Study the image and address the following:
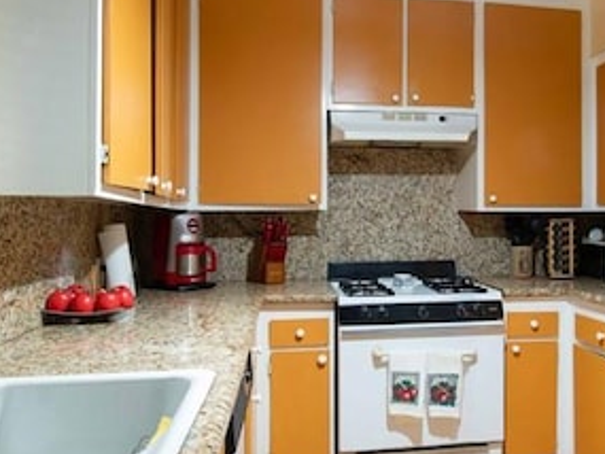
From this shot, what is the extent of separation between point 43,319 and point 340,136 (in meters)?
1.44

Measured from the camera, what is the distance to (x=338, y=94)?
2655 mm

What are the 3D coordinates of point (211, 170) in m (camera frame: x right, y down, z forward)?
(-0.40, -0.27, 2.70)

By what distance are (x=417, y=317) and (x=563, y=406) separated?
0.83 m

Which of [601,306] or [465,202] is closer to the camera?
[601,306]

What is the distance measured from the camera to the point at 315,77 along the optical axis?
8.73 feet

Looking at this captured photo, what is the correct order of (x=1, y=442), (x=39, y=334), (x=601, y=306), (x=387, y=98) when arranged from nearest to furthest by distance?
(x=1, y=442) < (x=39, y=334) < (x=601, y=306) < (x=387, y=98)

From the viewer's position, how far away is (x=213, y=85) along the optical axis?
2.67 meters

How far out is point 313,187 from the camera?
8.78 feet

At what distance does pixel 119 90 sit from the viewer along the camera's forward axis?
1.47 m

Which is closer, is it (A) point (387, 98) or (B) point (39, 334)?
(B) point (39, 334)

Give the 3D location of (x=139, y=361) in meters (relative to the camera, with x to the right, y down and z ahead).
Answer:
(-0.36, 0.31, 1.37)

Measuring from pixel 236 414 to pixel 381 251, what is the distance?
177 cm

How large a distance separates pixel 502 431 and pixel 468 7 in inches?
80.9

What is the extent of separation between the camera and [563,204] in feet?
8.76

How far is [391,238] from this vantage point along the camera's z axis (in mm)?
2982

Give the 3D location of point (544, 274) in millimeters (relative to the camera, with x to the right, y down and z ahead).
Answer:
(1352, 265, 2875)

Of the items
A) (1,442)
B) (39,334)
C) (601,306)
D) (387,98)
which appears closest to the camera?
(1,442)

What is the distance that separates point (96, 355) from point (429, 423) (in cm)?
148

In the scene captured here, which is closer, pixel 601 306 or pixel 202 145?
pixel 601 306

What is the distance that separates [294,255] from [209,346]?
1.51 m

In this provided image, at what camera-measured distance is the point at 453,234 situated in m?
2.98

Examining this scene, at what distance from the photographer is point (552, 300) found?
241 cm
